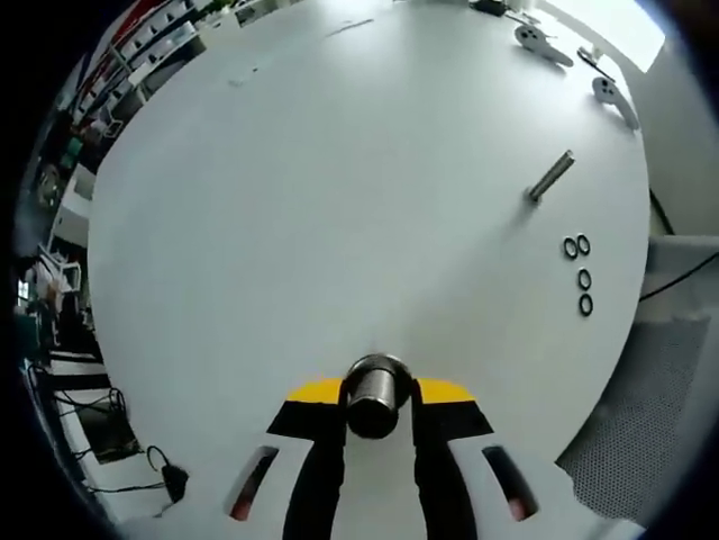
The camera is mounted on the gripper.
<question>Could you tell me how far apart the point at (444, 212) and the point at (418, 83) really are in m?</question>
<answer>My estimate is 0.164 metres.</answer>
<question>Looking at this photo, what's the depth of the point at (472, 230) in m?</question>
<answer>Looks like 0.154 metres.</answer>
<question>whats closer to the camera the point at (418, 83) or the point at (444, 212)</question>
<answer>Going with the point at (444, 212).</answer>
<question>the point at (181, 203) vs the point at (243, 444), which is further away</question>
<answer>The point at (181, 203), I'd say.</answer>
<question>How far apart are the point at (243, 444) and the point at (352, 142) in real space, point to point in m?</question>
<answer>About 0.262 metres, straight-line.</answer>
<question>Distance from camera to the point at (352, 142): does it exceed 0.3 metres? Reply YES or NO.</question>
<answer>NO</answer>
<question>how far away is the point at (389, 113) from the camera in this shot
In m, please.</question>
<answer>Approximately 0.182 metres.</answer>
<question>distance the point at (472, 230) and the point at (181, 203)
In m, please.</question>
<answer>Roughly 0.277 metres.</answer>
